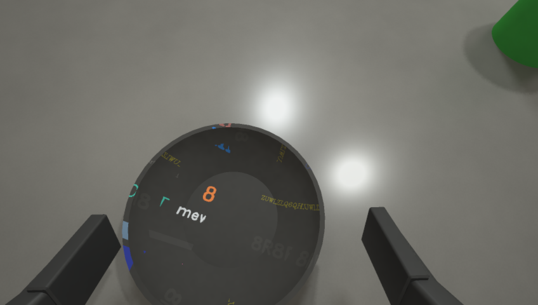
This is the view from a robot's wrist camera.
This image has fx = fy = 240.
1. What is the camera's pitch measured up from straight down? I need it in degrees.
23
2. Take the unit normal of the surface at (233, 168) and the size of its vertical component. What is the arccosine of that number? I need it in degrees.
38
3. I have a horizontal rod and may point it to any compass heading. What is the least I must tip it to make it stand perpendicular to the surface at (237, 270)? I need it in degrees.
52
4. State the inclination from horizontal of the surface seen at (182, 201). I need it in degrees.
40
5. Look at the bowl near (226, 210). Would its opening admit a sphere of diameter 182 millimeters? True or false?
false
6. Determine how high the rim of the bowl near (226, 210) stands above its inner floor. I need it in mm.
21
